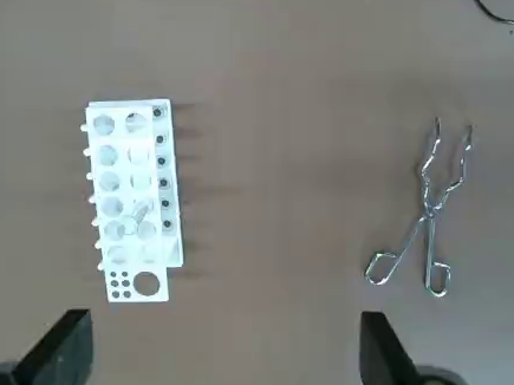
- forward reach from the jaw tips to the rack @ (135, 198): 34 centimeters.
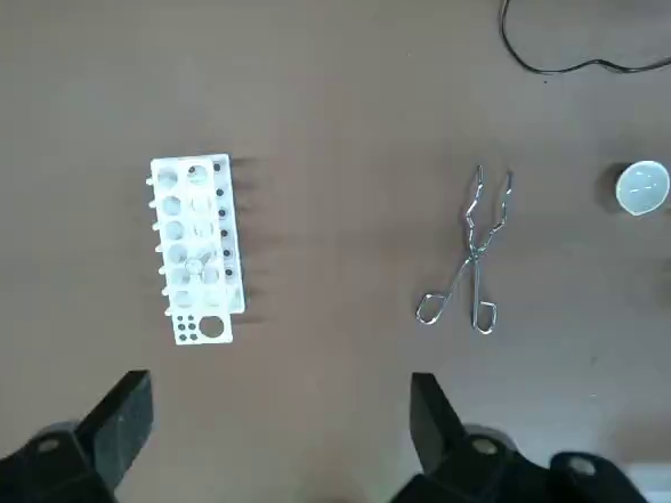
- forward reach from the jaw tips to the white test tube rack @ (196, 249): 36 centimeters.
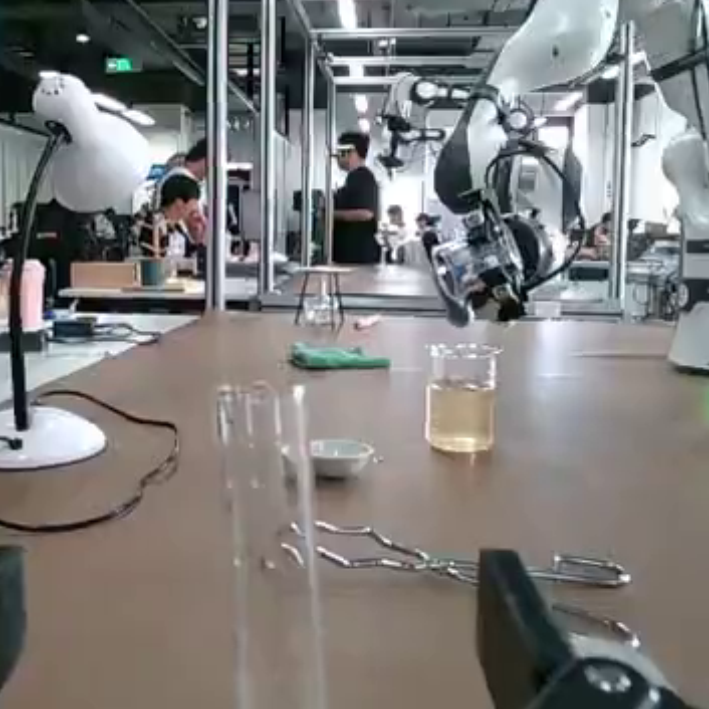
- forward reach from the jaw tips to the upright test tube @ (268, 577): 25 centimeters.
